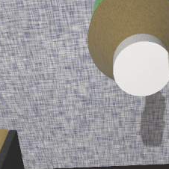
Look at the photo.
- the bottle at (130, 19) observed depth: 162 millimetres
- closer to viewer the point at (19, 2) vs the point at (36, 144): The point at (19, 2)
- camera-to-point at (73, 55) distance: 317 millimetres
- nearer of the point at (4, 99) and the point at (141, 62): The point at (141, 62)
